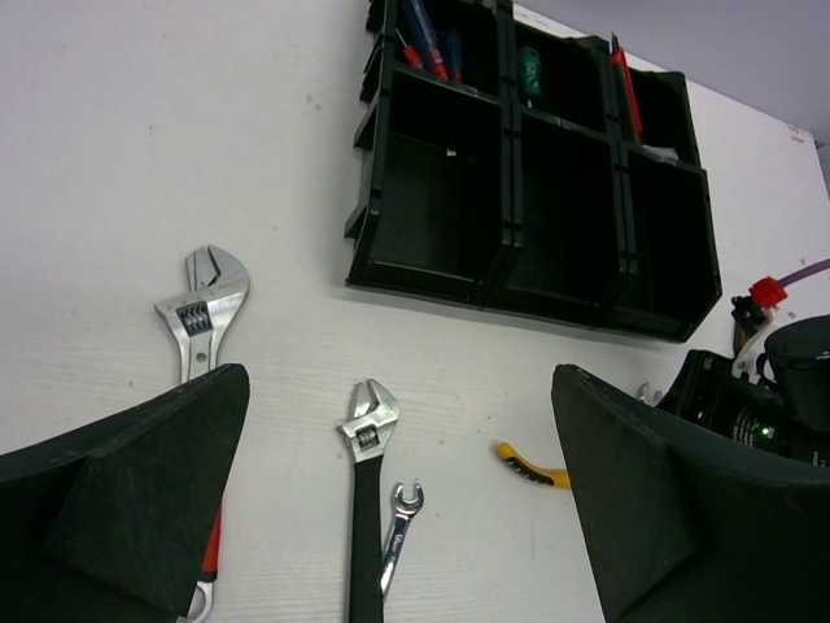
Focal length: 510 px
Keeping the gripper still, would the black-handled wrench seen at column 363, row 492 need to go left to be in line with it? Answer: No.
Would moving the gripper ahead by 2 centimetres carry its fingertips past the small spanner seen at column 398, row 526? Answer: No.
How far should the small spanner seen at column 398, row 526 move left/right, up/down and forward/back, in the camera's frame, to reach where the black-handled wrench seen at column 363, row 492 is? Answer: Left by 2.6 centimetres / up by 2.8 centimetres / back by 0.7 centimetres.
